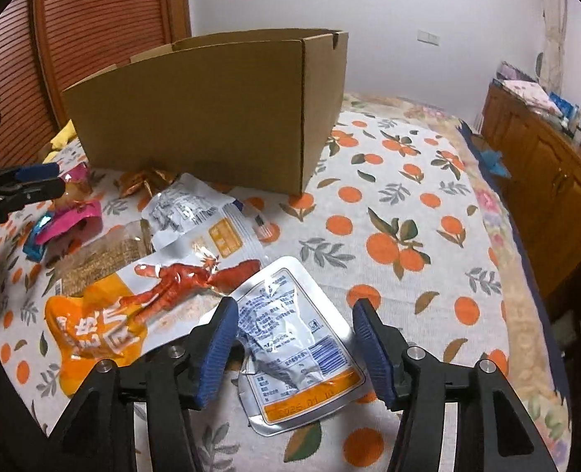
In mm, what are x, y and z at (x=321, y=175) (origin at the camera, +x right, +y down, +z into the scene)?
(28, -55, 228)

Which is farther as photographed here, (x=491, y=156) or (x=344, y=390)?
(x=491, y=156)

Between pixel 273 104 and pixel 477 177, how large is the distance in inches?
35.09

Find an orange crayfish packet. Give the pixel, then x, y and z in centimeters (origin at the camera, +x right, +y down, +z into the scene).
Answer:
[136,306], at (-8.9, 4.0, 12.3)

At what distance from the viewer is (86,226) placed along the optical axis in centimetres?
19.2

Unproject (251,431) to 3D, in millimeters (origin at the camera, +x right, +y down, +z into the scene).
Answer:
(-19, 94, 96)

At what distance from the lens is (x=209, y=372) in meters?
0.075

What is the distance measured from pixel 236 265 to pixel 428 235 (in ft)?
0.468

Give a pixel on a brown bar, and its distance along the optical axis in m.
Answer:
(98, 260), 0.139 m

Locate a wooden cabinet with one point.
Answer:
(551, 194)

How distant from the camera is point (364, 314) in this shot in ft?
0.333

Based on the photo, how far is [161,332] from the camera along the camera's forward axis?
0.117m

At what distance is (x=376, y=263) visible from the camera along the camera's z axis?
16.2cm

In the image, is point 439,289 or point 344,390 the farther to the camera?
point 439,289

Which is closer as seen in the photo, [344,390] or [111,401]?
[111,401]

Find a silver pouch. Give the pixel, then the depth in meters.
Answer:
[302, 348], 0.114 meters

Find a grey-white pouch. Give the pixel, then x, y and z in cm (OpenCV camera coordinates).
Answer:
(185, 211), at (-7.3, -1.7, 16.8)

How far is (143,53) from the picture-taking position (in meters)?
0.275

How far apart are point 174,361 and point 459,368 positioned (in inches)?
3.81

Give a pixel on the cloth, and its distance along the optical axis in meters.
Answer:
(405,227), 0.183 meters

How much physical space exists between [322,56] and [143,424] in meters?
0.271

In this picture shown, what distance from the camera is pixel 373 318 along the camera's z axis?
97 mm

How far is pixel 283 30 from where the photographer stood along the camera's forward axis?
28.1 centimetres
